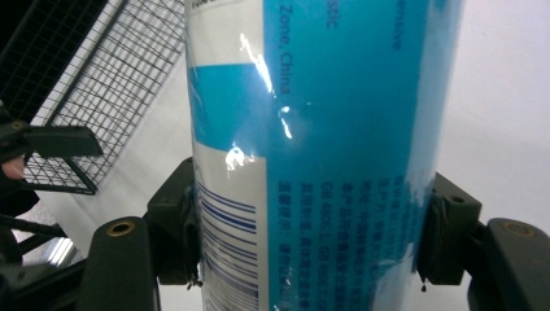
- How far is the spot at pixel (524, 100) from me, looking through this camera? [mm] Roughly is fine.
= 179
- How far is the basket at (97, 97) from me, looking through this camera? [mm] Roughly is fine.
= 328
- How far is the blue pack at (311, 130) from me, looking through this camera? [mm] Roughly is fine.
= 52
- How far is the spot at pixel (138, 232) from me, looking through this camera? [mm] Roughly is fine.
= 65
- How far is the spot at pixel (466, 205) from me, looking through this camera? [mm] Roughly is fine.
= 71
